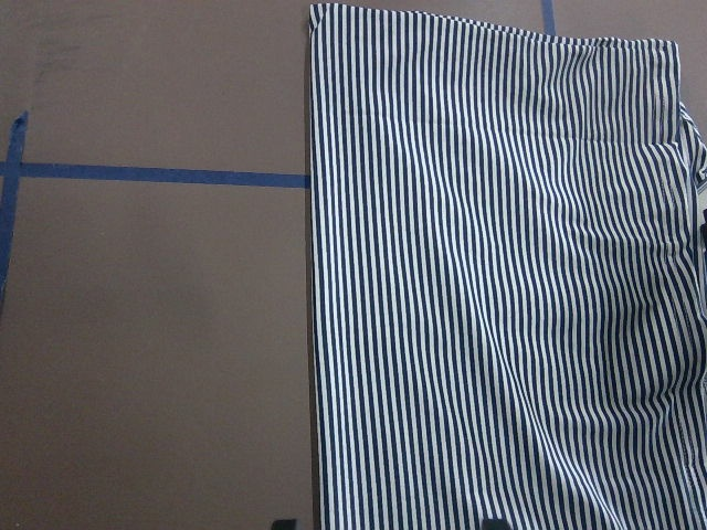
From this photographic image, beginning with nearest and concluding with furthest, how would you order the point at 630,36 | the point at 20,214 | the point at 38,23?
the point at 20,214, the point at 38,23, the point at 630,36

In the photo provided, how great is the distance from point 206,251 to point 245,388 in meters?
0.10

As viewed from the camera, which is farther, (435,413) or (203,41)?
(203,41)

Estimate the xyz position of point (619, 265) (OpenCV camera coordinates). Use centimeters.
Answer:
(20.3, -0.2, 39.3)

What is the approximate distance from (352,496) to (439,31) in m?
0.35

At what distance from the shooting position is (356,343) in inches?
13.90

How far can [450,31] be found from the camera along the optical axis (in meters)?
0.41

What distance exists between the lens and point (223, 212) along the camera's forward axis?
1.176 ft

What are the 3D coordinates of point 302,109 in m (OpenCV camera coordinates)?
(-0.039, -0.118, 0.382)

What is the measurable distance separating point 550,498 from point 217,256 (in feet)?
0.92

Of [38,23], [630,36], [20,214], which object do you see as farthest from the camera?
[630,36]

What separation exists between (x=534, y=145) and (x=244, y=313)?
0.843 feet

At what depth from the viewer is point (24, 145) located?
34.7cm

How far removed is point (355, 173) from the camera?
1.239ft

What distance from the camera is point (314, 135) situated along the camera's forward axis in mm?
378

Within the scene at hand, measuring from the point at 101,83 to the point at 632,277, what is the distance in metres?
0.42

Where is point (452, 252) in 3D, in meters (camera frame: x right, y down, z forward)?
(0.071, -0.011, 0.373)

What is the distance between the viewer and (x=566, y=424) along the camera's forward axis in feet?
1.19

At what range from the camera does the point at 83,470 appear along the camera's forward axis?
314 millimetres

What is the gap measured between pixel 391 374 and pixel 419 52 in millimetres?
250

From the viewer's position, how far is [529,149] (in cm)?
40.3

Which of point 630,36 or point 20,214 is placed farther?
point 630,36

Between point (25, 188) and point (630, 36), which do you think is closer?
point (25, 188)
